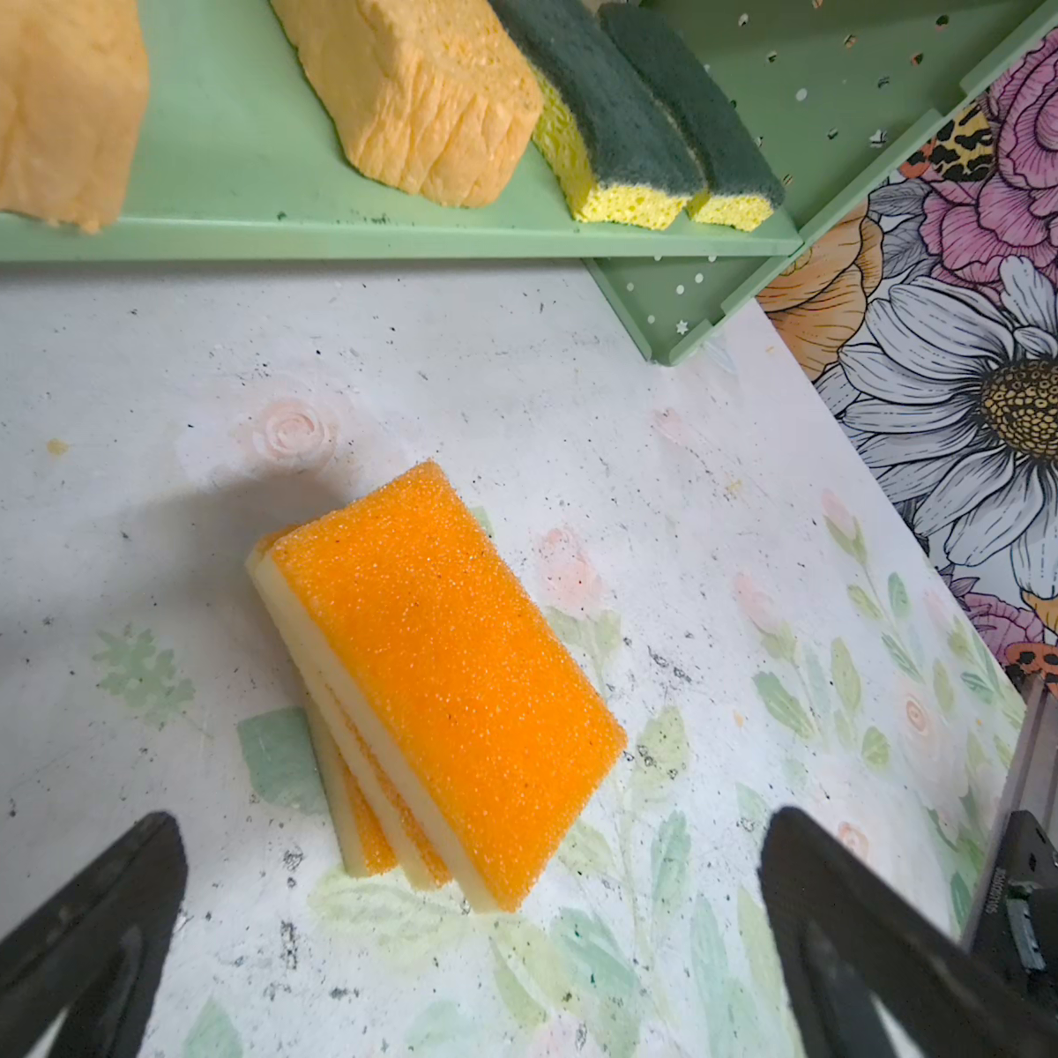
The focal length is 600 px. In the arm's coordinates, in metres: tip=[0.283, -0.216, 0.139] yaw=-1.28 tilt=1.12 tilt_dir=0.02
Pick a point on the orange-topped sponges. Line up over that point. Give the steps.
Orange-topped sponges: pixel (439, 677)
Going straight down, the gripper lands at: (270, 897)
Error right in the picture ≈ 0.026 m
Error up in the picture ≈ 0.051 m
Picture right, in the arm's axes = (cos(yaw), sin(yaw)) = (cos(-1.28), sin(-1.28)) = (0.287, -0.958)
Picture up, in the arm's axes = (-sin(yaw), cos(yaw)) = (0.958, 0.287)
Move = error right × picture right + error up × picture up = 0.026 × (0.287, -0.958) + 0.051 × (0.958, 0.287) = (0.056, -0.010) m
Target = tip + move = (0.283, -0.216) + (0.056, -0.010) = (0.339, -0.226) m
Distance to move = √(0.056² + (-0.010)²) = 0.057 m
Already lined up (within 0.02 m)? 0.057 ≥ 0.02, so no
